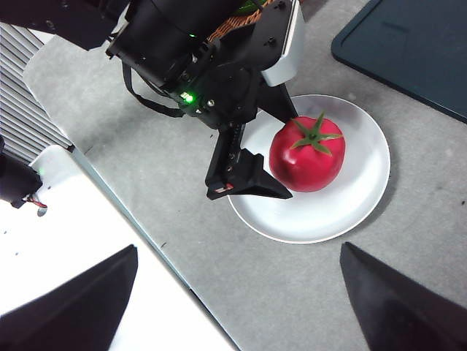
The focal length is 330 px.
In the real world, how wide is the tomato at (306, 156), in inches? 2.9 inches
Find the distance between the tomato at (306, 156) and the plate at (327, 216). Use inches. 3.4 inches
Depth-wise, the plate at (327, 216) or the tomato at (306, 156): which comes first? The tomato
